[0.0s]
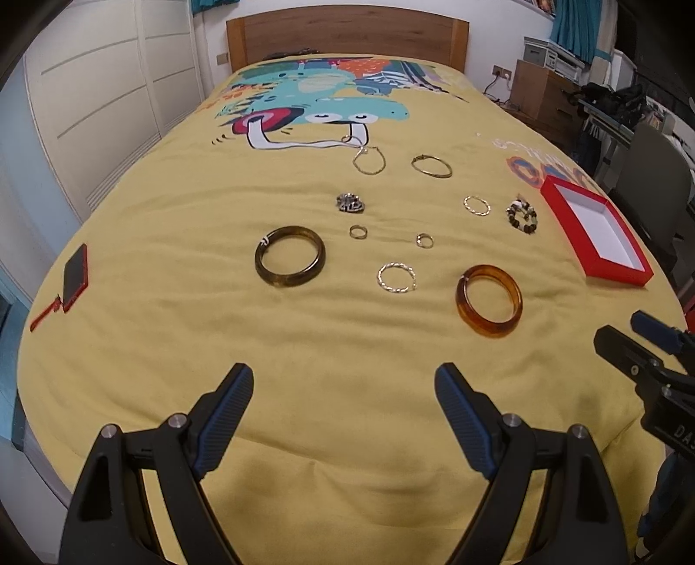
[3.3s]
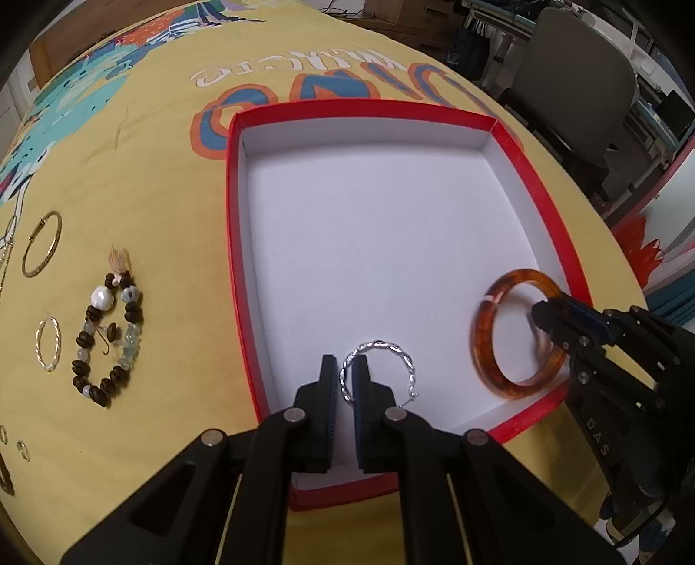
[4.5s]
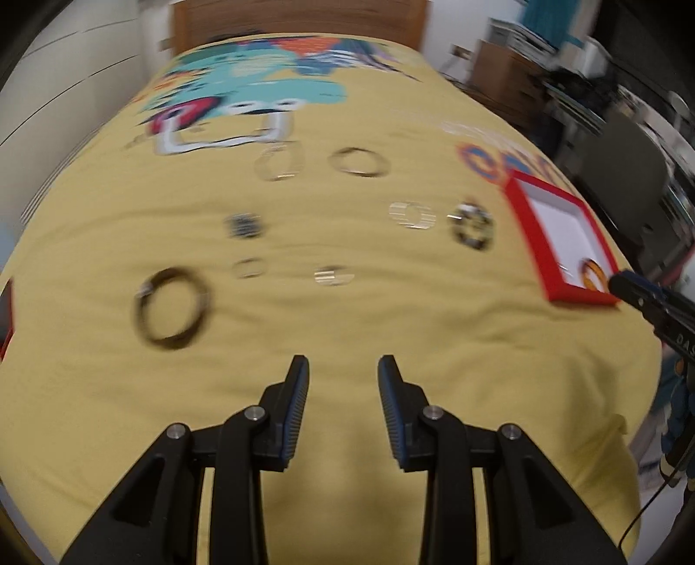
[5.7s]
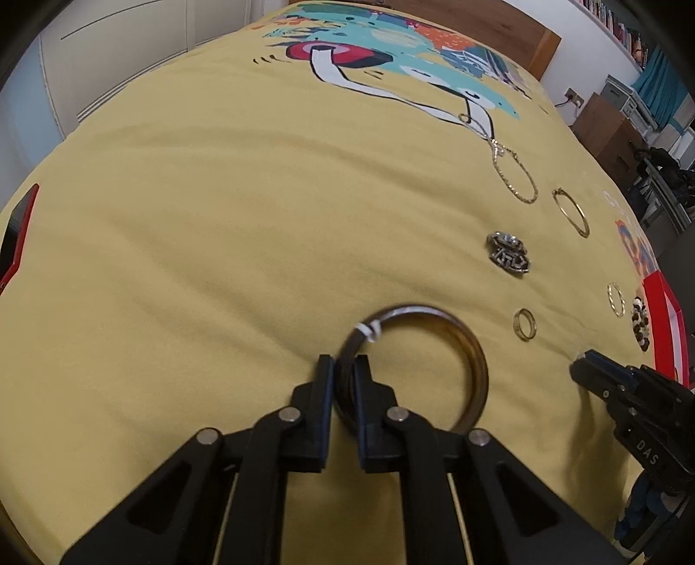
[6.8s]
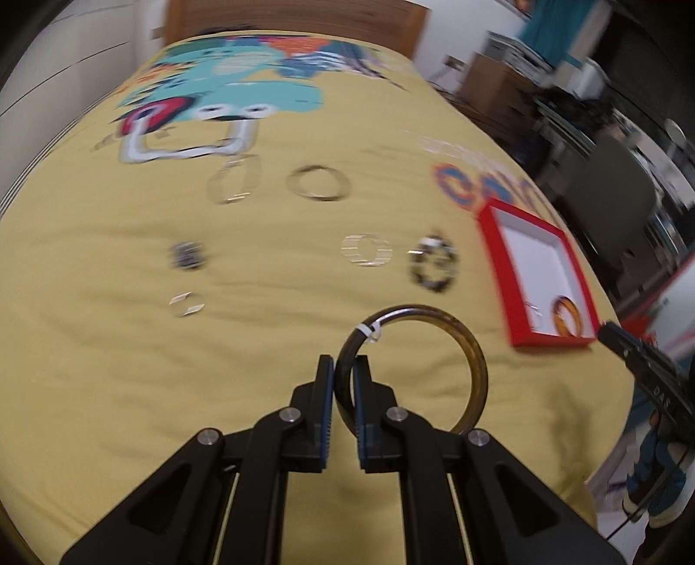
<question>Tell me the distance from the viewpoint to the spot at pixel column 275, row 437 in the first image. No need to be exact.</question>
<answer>177 millimeters</answer>
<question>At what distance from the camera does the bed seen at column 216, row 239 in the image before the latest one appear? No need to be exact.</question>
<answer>130 millimeters</answer>
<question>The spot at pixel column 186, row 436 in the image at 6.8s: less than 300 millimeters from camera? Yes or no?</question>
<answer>Yes</answer>
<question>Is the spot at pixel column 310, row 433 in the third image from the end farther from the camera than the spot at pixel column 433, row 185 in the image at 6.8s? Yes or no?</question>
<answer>No</answer>
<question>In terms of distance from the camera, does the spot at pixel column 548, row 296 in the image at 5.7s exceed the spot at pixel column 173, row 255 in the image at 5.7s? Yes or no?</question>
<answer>Yes</answer>
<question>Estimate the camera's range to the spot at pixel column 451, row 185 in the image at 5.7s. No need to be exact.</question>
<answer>178 millimeters</answer>
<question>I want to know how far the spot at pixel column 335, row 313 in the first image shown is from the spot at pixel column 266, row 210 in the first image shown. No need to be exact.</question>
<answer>176 millimeters</answer>
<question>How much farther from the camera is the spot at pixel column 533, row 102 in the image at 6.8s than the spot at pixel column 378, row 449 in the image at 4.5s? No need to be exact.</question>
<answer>828 millimeters</answer>
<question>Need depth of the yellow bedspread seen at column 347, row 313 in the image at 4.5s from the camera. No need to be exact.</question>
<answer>215 millimeters</answer>
